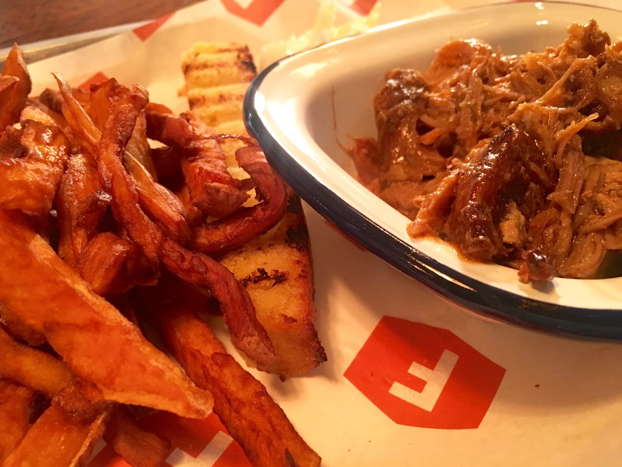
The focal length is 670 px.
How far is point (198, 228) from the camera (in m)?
0.196
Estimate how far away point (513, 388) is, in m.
0.199
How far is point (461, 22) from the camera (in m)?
0.270
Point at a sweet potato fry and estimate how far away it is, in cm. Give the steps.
Pixel: (169, 247)
Edge pixels: (104, 129), (264, 365)
Size in pixels = sqrt((264 - 104)^2 + (365 - 129)^2) = 285 px
True size ≈ 7.7 cm
Distance from the camera = focal length * true size / size in pixels = 670 * 7.7 / 285 = 18.1 cm
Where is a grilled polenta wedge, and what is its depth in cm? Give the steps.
Pixel: (279, 244)
Edge pixels: (207, 45), (306, 372)
Size in pixels = sqrt((306 - 207)^2 + (372 - 45)^2) = 342 px
True size ≈ 10.5 cm
Distance from the camera = focal length * true size / size in pixels = 670 * 10.5 / 342 = 20.6 cm
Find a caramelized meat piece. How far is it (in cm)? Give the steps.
Pixel: (496, 193)
Edge pixels: (463, 253), (528, 135)
Size in pixels = sqrt((528 - 463)^2 + (253 - 135)^2) = 135 px
True size ≈ 3.6 cm
Distance from the camera = focal length * true size / size in pixels = 670 * 3.6 / 135 = 17.9 cm
